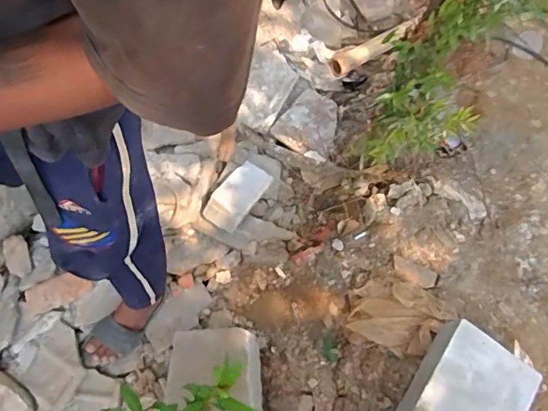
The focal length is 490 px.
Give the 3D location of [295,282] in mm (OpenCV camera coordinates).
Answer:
(57, 205, 1282)

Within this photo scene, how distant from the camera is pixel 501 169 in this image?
148.1 centimetres

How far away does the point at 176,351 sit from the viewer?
113.0cm

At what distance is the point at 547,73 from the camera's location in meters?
1.686

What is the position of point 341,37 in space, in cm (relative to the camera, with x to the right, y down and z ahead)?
(25.0, -62.2, 186.7)

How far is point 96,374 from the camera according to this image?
3.940 ft

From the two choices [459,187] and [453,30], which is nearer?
[453,30]

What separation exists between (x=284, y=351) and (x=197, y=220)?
0.464 metres

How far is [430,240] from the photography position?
1.255m

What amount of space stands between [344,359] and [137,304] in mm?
516

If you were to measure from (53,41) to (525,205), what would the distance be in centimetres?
137.7

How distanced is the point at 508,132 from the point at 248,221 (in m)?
0.886

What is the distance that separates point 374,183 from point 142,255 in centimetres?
72.3

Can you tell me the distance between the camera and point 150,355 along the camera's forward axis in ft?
4.038

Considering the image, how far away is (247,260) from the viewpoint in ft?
4.404

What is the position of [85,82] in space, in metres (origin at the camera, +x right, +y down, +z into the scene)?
(-0.130, -0.084, 0.347)

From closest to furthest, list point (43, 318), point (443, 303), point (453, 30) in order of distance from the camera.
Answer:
point (453, 30)
point (443, 303)
point (43, 318)

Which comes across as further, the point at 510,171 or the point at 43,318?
the point at 510,171

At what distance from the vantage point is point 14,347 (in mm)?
1230

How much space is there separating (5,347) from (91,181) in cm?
88.8

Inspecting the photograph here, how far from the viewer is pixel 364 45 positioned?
1.792 m

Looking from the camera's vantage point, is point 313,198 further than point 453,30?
Yes

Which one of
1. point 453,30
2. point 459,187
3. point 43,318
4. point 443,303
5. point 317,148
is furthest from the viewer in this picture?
point 317,148
